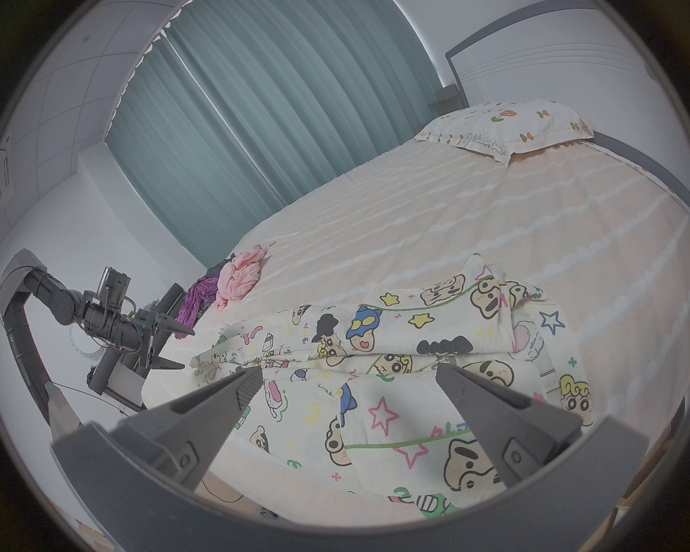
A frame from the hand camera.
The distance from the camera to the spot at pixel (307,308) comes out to 0.29 meters.
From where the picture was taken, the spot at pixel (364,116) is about 1.16 meters away.
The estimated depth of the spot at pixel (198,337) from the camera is 0.53 meters.
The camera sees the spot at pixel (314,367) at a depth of 0.21 meters.
